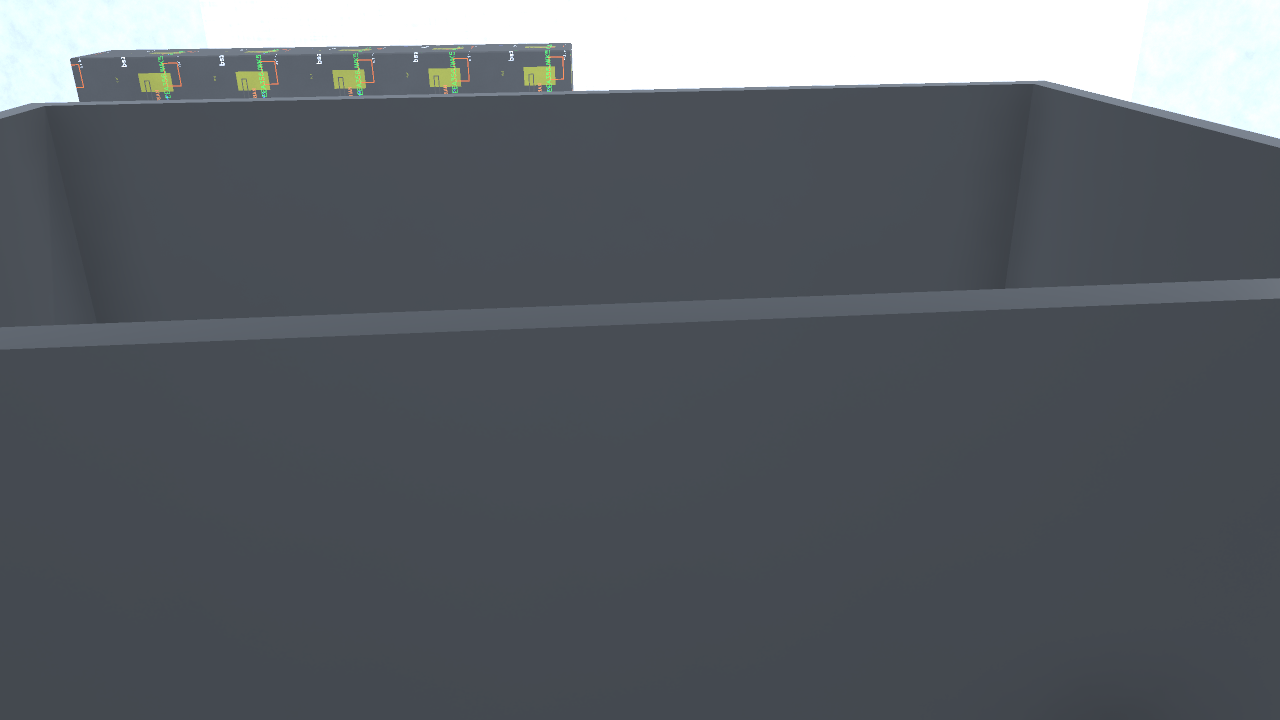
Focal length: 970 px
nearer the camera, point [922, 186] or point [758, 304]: point [758, 304]
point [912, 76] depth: 84.2 centimetres
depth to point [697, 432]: 22.0 centimetres
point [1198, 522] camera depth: 24.2 centimetres
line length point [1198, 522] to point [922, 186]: 39.2 centimetres
